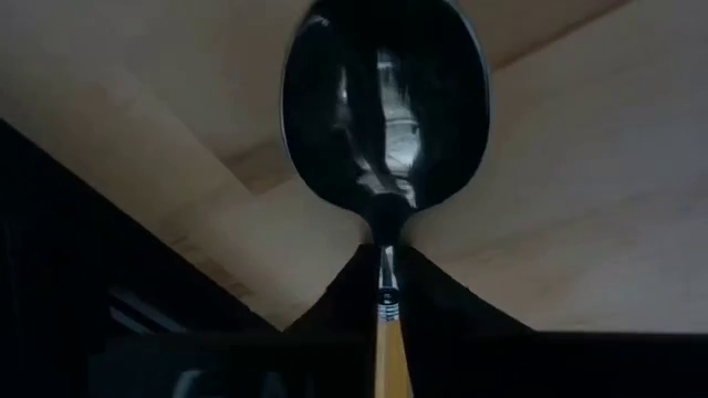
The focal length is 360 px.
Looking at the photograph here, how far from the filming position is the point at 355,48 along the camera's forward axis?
75mm

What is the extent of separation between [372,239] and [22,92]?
0.312 ft

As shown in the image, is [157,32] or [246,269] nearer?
[157,32]

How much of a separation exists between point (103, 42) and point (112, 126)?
22 millimetres

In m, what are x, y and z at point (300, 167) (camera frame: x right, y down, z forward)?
(-0.015, -0.009, 0.094)

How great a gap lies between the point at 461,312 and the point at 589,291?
0.08 metres

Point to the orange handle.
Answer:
(389,354)

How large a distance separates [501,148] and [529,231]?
31 millimetres

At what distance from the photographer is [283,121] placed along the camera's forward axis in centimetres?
8.6

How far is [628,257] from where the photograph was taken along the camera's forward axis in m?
0.11

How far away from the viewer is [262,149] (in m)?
0.09

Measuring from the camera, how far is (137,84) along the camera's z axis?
8.1 cm

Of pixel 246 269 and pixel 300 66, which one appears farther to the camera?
pixel 246 269

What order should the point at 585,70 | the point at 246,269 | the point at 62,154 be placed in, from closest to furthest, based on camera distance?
the point at 585,70
the point at 62,154
the point at 246,269

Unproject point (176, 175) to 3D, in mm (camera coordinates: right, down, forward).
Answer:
(-49, -8, 98)

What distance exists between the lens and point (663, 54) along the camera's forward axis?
7.0 centimetres

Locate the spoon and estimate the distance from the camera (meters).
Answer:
(385, 105), 0.083 meters

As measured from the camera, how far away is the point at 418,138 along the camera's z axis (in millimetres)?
87

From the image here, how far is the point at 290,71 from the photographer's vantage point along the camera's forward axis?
0.08m
